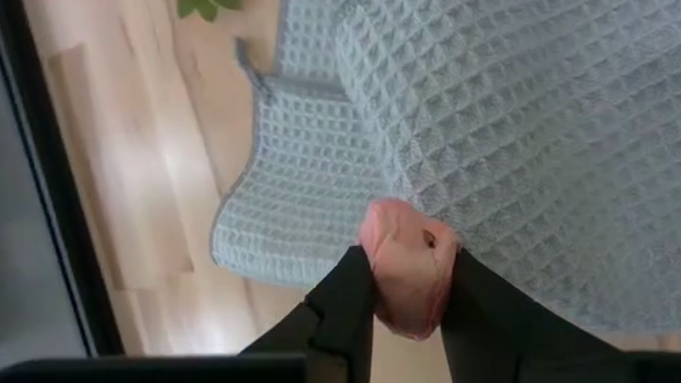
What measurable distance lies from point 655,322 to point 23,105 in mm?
386

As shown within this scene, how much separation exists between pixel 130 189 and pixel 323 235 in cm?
15.6

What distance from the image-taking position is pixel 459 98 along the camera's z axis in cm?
13.4

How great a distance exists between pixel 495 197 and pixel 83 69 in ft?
0.955

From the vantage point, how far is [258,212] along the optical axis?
0.245 meters

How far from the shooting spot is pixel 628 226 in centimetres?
14.7

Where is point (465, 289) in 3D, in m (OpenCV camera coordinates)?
(0.023, 0.018, 0.081)

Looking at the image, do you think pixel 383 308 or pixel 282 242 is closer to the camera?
pixel 383 308

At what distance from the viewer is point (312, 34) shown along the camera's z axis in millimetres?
219

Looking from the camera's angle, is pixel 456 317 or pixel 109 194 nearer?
pixel 456 317

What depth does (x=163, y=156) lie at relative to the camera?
285 millimetres

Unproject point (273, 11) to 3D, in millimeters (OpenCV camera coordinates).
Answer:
(-34, -93, 228)

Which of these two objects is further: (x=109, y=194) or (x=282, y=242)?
(x=109, y=194)

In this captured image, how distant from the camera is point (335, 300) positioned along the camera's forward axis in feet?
0.249

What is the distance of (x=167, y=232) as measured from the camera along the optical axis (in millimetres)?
297

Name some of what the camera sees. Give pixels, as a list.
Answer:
- cloth (563, 117)

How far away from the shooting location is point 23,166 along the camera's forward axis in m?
0.328

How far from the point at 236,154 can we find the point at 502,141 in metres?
0.164
